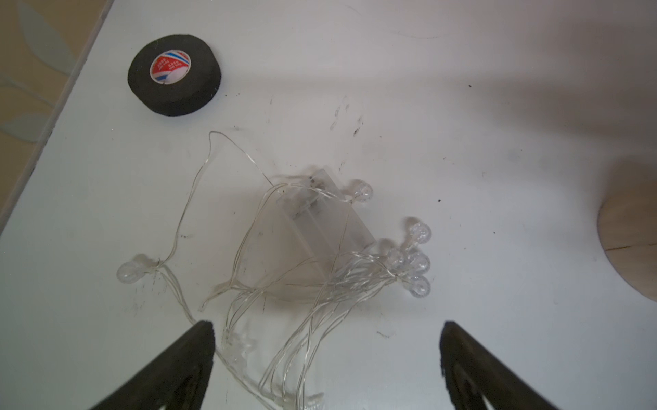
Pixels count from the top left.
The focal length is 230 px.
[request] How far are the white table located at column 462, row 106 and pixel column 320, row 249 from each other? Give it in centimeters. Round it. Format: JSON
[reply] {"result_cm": 20}
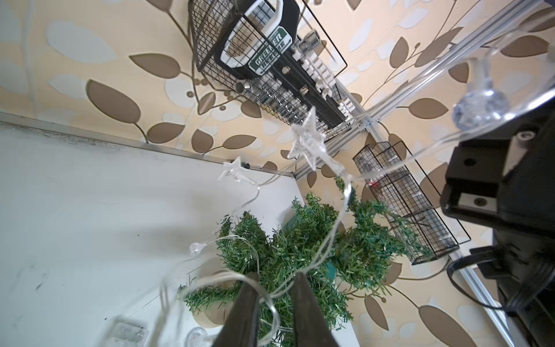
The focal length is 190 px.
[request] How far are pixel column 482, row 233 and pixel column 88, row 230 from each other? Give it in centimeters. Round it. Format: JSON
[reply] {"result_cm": 97}
